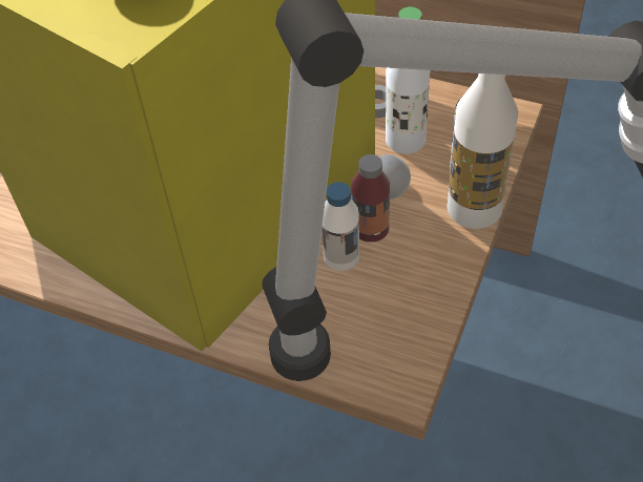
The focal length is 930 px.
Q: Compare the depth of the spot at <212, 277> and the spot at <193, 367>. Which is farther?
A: The spot at <193, 367> sits farther back.
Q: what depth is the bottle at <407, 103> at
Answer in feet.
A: 4.2ft.
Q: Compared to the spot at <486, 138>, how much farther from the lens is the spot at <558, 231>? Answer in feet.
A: Approximately 3.1ft.
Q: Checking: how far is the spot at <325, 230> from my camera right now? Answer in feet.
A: Around 3.9ft.
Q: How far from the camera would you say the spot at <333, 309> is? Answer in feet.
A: It's 3.9ft away.
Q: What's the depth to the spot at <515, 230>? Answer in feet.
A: Roughly 6.5ft.
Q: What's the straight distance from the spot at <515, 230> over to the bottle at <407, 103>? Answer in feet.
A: 2.5ft or so.
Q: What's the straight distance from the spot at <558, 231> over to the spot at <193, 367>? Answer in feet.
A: It's about 2.8ft.
